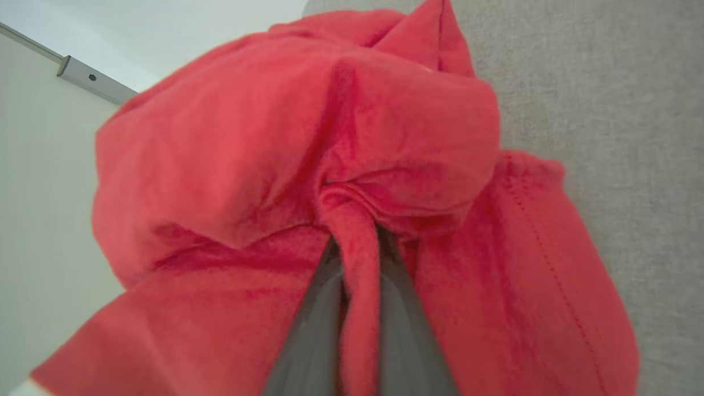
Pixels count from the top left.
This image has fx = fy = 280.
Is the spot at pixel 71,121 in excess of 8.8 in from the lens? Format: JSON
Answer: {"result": true}
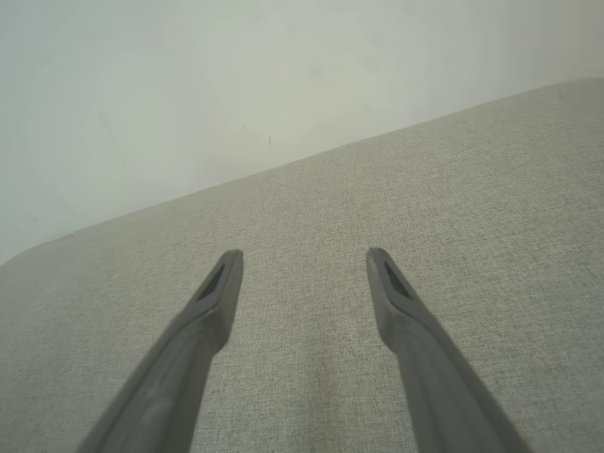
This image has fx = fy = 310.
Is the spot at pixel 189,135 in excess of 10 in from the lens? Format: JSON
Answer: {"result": true}
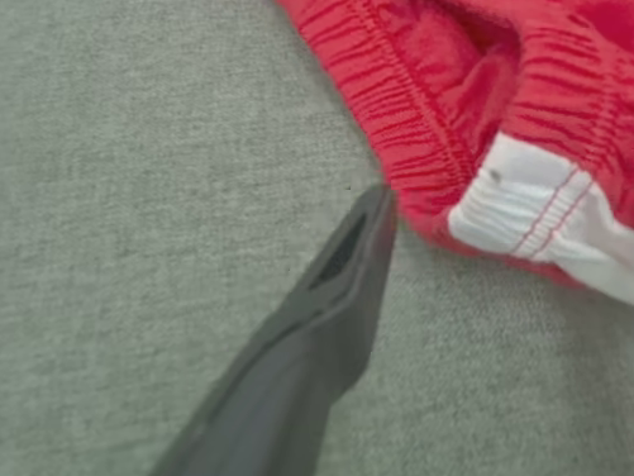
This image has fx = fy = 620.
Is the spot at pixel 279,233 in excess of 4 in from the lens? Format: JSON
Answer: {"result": true}
